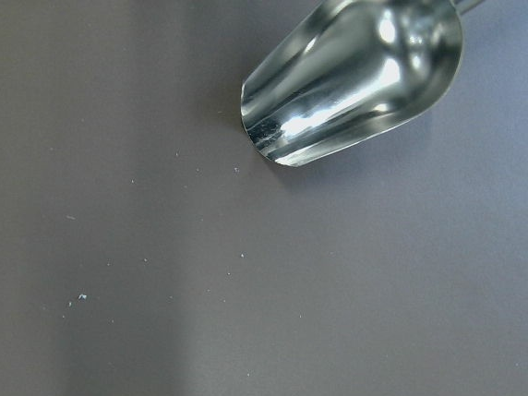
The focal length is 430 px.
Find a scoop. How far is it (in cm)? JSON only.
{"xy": [353, 83], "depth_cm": 28.4}
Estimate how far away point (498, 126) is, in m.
0.312
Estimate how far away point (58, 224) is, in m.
0.308
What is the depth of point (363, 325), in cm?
31.3
